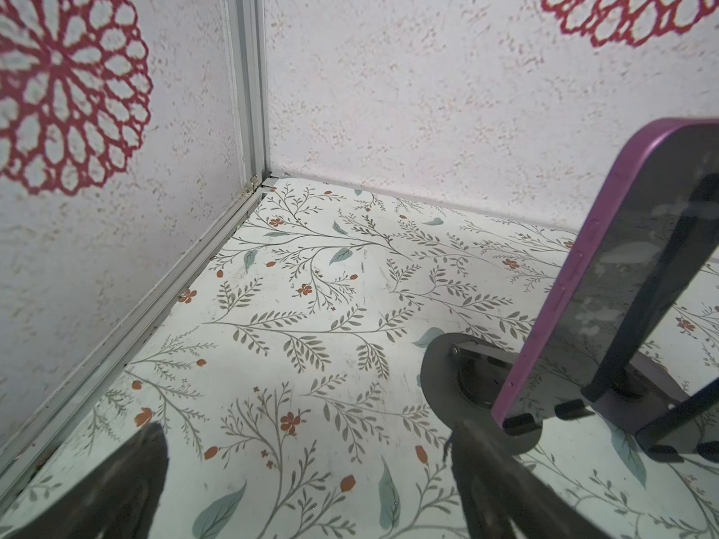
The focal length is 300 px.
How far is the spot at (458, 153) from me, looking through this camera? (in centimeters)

42.1 centimeters

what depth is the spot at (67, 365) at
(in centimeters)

22.6 centimeters

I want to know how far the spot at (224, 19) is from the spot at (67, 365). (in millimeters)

382 millimeters

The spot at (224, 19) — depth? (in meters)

0.334 meters

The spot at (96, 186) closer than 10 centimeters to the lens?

no

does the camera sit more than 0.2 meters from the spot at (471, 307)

yes

